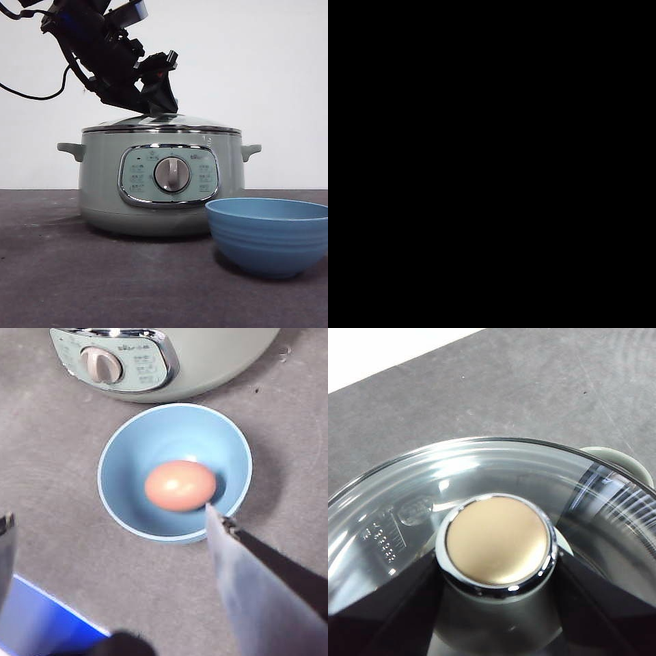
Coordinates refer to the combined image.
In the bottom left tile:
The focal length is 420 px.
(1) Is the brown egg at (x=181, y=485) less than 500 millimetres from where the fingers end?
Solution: yes
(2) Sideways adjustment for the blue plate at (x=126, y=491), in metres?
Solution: right 0.011
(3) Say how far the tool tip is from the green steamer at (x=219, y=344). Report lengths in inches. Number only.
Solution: 10.1
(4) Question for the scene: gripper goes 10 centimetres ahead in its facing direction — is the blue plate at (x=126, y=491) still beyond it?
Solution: yes
